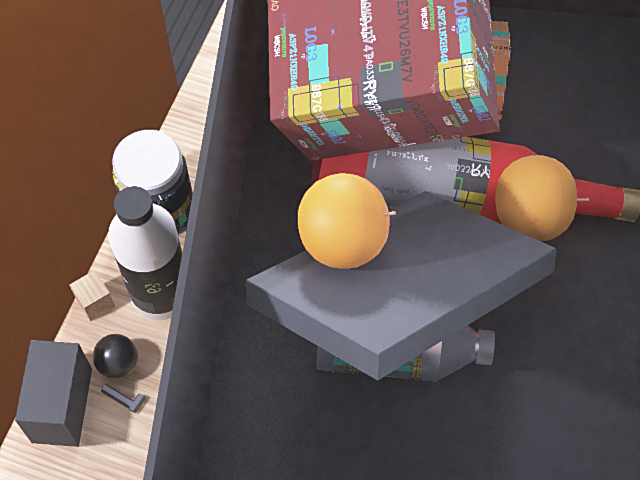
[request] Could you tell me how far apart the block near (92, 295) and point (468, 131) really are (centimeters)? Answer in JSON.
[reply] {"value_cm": 36.5}
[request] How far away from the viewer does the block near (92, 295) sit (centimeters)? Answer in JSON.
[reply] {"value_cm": 112.3}
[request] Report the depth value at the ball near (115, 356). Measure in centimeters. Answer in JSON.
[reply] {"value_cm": 109.0}
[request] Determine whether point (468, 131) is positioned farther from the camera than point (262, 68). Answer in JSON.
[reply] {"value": false}
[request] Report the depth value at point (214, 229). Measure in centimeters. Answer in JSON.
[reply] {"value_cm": 104.3}
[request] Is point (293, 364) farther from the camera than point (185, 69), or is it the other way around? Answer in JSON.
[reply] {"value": "point (185, 69)"}
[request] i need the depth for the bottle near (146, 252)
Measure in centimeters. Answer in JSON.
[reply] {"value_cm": 102.9}
